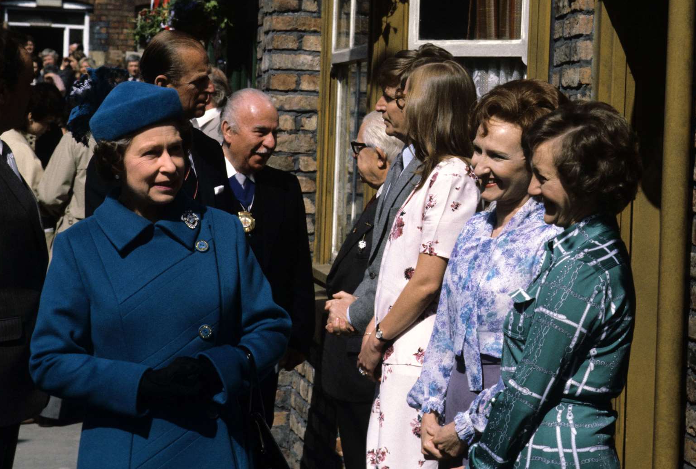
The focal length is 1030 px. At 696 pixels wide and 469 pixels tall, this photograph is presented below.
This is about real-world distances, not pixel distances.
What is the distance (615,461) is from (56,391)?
146cm

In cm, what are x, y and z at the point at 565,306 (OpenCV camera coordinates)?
(53, 18, 249)

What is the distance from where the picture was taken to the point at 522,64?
174 inches

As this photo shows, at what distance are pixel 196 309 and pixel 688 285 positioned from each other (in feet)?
4.91

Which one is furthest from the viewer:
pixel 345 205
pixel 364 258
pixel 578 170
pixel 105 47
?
pixel 105 47

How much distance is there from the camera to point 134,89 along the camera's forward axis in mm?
2856

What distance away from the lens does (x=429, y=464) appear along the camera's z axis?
360cm

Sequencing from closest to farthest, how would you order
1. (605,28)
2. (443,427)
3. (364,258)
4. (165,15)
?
(443,427) < (605,28) < (364,258) < (165,15)

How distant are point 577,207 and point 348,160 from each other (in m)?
3.61

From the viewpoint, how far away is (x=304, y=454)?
6429mm

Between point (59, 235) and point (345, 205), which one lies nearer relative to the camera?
point (59, 235)

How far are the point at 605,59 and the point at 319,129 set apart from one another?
129 inches

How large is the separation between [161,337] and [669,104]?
5.37 ft

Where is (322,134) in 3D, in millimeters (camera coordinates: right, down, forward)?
(-165, -654, 6714)

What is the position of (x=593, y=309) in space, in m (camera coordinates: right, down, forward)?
(0.59, 0.18, 2.48)

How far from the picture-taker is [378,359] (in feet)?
12.4

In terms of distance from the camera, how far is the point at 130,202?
2.96 m

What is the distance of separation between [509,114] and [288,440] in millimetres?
4228

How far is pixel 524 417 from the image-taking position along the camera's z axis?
2558 mm

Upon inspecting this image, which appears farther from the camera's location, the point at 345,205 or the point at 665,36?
the point at 345,205

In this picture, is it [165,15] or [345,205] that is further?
[165,15]

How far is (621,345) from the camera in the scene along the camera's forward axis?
2553mm

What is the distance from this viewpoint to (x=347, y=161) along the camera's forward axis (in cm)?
621
